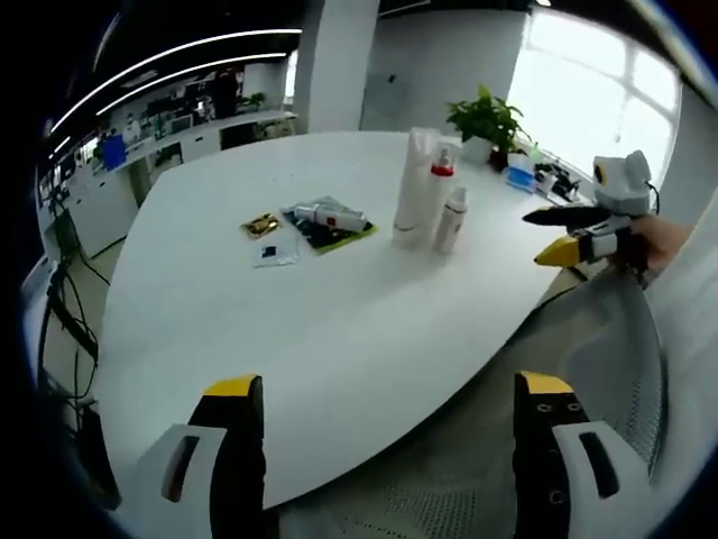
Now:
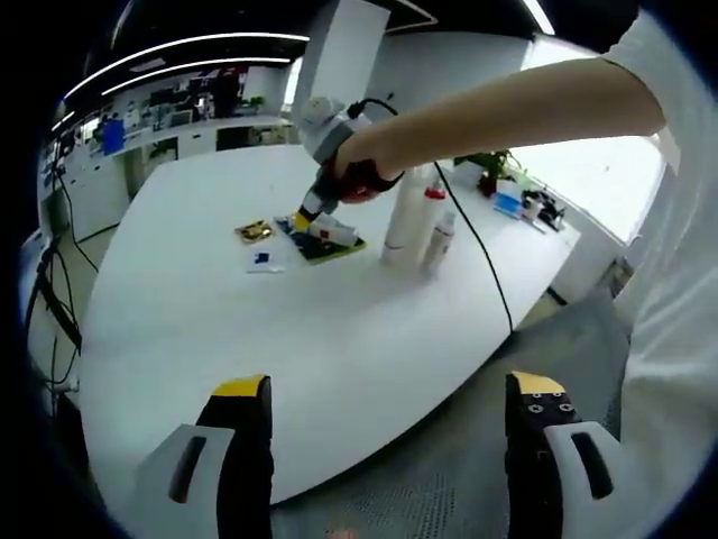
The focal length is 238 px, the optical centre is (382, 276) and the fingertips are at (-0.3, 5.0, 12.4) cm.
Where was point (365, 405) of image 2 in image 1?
[377, 398]
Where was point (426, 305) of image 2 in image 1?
[441, 287]
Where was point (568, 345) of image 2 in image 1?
[588, 330]
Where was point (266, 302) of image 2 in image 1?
[276, 296]
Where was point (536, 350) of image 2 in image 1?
[557, 334]
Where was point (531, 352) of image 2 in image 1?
[552, 335]
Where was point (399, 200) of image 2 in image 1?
[405, 180]
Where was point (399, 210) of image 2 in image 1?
[406, 190]
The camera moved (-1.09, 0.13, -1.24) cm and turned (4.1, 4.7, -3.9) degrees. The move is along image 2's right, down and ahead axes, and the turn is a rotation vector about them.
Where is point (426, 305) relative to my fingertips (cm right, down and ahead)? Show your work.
Same point in image 1: (441, 287)
Lens distortion: small
Corrected for the turn = (441, 287) rotated by (-4.1, -4.7, 3.9) degrees = (420, 307)
Parallax in x = 420 - 426 = -6 px, too small to triangulate
Estimated depth ≈ 33.6 cm
Right of the camera ≈ 6.4 cm
Down from the camera ≈ 4.3 cm
Offset = (right, down, depth) - fingertips = (6.4, 4.3, 33.6) - (-0.3, 5.0, 12.4) = (6.7, -0.7, 21.2) cm
Is that point where the fingertips would close? no
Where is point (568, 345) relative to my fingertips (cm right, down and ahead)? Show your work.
Same point in image 1: (588, 330)
Lens distortion: too large to triangulate
Estimated depth ≈ 22.9 cm
Right of the camera ≈ 24.2 cm
Down from the camera ≈ 9.0 cm
Offset = (right, down, depth) - fingertips = (24.2, 9.0, 22.9) - (-0.3, 5.0, 12.4) = (24.5, 4.0, 10.5) cm
Is that point where the fingertips would close? no
